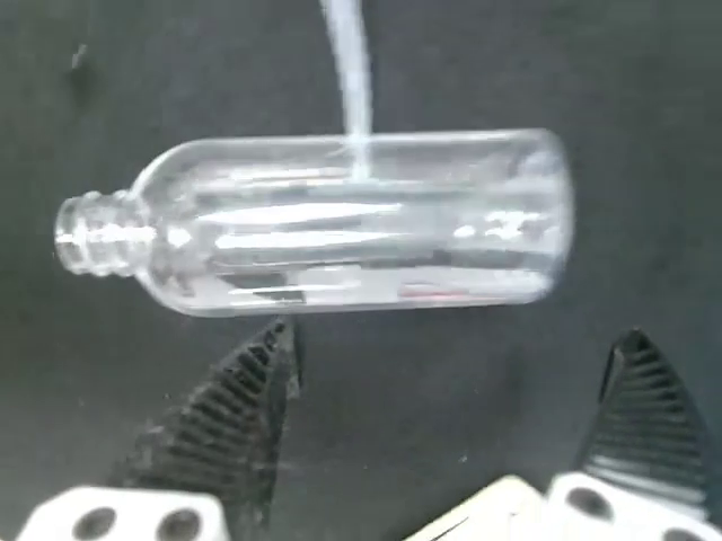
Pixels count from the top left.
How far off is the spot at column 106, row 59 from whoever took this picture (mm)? 118 millimetres
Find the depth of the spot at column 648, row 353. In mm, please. 108 millimetres
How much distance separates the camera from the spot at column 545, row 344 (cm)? 18 centimetres
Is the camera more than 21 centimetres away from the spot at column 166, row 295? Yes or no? No
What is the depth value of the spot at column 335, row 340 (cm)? 17 centimetres
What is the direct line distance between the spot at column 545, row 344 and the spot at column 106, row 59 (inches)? 6 inches
